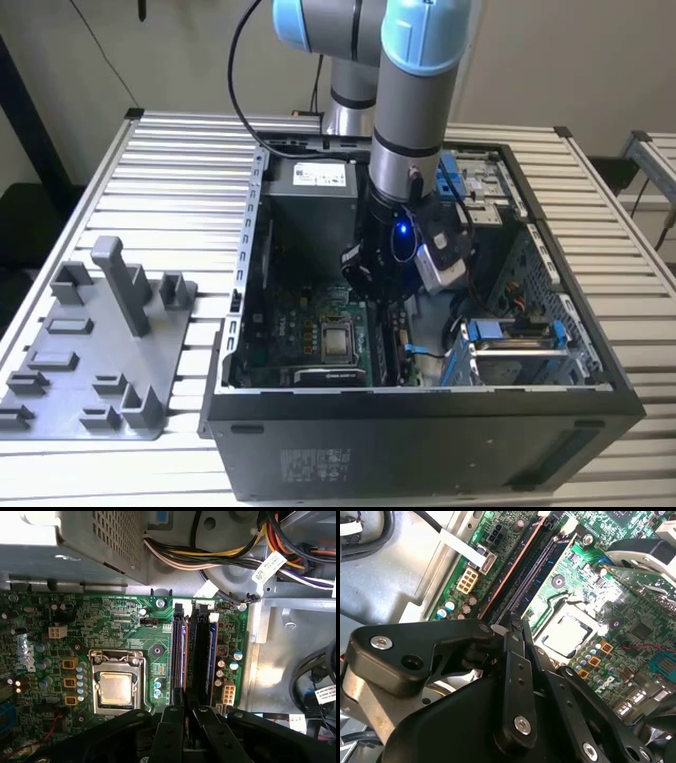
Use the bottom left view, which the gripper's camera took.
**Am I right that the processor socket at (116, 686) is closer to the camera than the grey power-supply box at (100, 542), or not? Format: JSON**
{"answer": false}

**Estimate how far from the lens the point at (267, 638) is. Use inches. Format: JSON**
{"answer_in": 8.1}

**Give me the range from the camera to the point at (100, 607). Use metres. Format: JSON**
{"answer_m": 0.186}

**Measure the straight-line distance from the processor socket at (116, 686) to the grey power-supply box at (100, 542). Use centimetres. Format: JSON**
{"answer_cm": 15.4}

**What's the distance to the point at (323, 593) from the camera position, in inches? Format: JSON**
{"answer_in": 7.2}

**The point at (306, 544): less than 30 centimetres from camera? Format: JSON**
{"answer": true}

